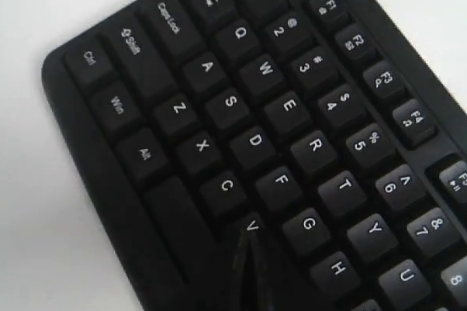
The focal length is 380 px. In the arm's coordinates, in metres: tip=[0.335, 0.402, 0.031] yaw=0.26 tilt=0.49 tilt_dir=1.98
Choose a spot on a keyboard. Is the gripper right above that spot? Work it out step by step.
Keyboard: pixel (306, 148)
Going straight down, the gripper lands at: (250, 270)
Error right in the image: about 0.020 m
Error up in the image: about 0.045 m
Image right, in the arm's axes = (cos(yaw), sin(yaw)) = (cos(0.26), sin(0.26)) = (0.966, 0.257)
Image up, in the arm's axes = (-sin(yaw), cos(yaw)) = (-0.257, 0.966)
Move = error right * image right + error up * image up = 0.020 * (0.966, 0.257) + 0.045 * (-0.257, 0.966) = (0.008, 0.049) m
New position = tip + move = (0.335, 0.402) + (0.008, 0.049) = (0.343, 0.451) m
Distance to move = sqrt(0.008^2 + 0.049^2) = 0.050 m
Lined up (within 0.02 m)? 0.050 >= 0.02, so no
